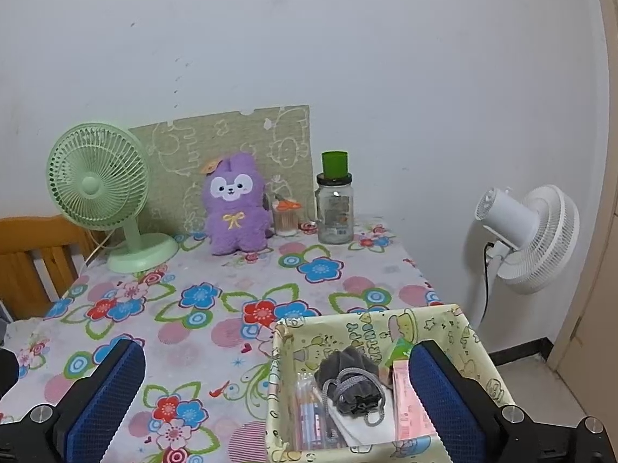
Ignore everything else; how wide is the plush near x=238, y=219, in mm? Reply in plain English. Width-wise, the plush near x=238, y=219 comes in at 124 mm.
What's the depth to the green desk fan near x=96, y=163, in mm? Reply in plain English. In this image, the depth of the green desk fan near x=96, y=163 is roughly 517 mm.
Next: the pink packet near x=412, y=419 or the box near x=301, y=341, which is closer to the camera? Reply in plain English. Comparing how far the pink packet near x=412, y=419 and the box near x=301, y=341 are from the camera, the nearer is the pink packet.
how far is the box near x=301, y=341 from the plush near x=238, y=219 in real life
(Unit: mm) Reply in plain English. Taking depth into account, the plush near x=238, y=219 and the box near x=301, y=341 are 387 mm apart.
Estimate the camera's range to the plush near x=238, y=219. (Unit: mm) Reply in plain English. The depth of the plush near x=238, y=219 is 671 mm.
